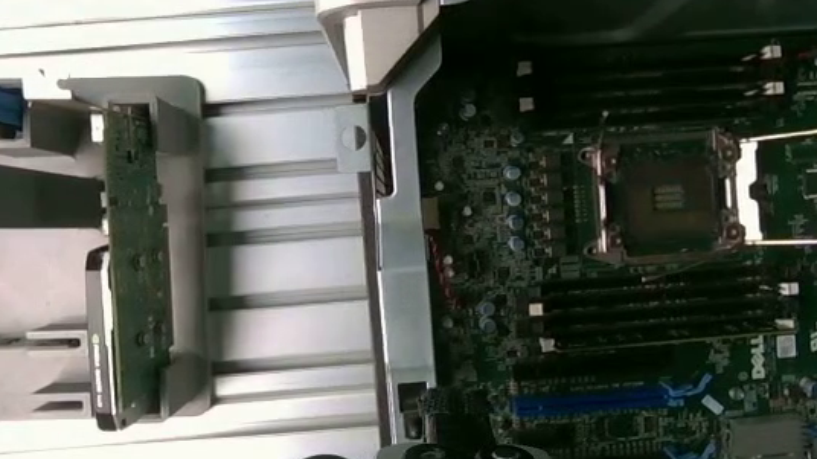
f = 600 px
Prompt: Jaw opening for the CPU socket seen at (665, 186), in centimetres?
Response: 8.2 cm

